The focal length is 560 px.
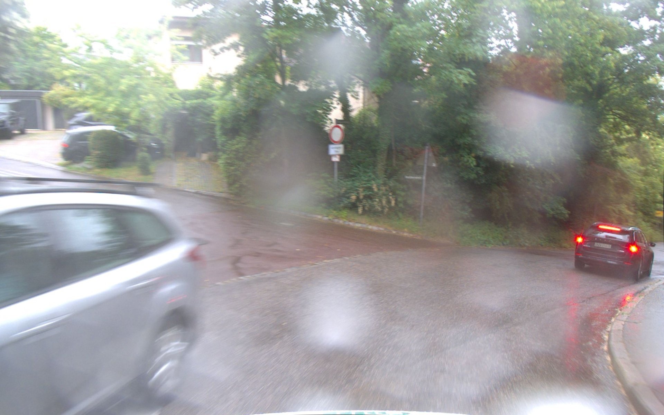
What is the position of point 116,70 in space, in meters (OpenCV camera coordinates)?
(-8.55, -4.91, 21.59)

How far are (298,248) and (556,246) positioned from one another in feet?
58.6

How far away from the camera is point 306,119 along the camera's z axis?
18796mm

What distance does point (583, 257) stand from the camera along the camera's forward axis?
1589cm

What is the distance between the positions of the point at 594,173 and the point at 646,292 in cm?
1932

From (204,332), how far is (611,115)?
3038cm

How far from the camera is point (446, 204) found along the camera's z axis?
65.4 feet

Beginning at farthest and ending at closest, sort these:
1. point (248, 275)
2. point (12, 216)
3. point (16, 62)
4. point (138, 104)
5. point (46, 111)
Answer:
point (46, 111)
point (138, 104)
point (16, 62)
point (248, 275)
point (12, 216)

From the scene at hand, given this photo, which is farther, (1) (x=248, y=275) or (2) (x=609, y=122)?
(2) (x=609, y=122)

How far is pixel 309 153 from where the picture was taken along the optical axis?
19.5 metres

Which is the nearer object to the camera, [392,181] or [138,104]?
[392,181]

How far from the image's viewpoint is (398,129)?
62.4ft

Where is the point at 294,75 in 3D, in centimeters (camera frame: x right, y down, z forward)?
(-144, -414, 1883)

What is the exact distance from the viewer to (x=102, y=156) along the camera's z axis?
22662mm

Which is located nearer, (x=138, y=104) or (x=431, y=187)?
(x=431, y=187)

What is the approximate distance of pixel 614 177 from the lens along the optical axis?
30.9m

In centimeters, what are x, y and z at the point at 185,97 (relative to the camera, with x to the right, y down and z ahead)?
(-706, -473, 2597)

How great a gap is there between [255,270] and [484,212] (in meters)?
16.8

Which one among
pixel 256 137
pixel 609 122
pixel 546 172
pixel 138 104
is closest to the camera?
pixel 256 137

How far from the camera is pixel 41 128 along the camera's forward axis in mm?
38793

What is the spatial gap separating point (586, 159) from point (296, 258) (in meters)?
22.9

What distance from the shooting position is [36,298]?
263 centimetres

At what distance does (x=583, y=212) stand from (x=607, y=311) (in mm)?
26011
